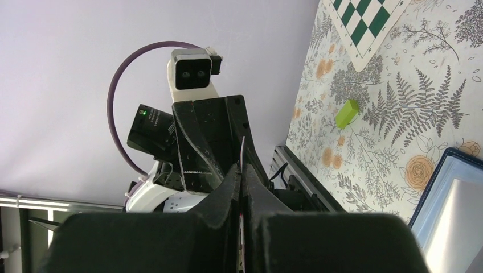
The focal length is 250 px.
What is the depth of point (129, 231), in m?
0.032
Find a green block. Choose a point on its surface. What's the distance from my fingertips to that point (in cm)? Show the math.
Where the fingertips would meet: pixel (242, 169), depth ≈ 14.9 cm
Green block: pixel (349, 110), depth ≈ 41.3 cm
Forward = object depth − fingertip depth = 41.3 − 14.9 = 26.4 cm
Right of the fingertips ≈ 17.8 cm
Down from the fingertips ≈ -6.7 cm
Distance = √(forward² + right² + down²) = √(26.4² + 17.8² + (-6.7)²) = 32.5 cm
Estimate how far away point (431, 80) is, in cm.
27.9
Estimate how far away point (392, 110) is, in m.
0.334
